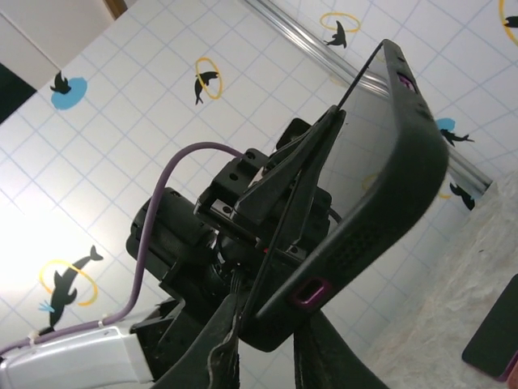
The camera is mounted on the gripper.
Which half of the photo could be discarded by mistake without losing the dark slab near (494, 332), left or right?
left
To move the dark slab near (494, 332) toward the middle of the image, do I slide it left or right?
left
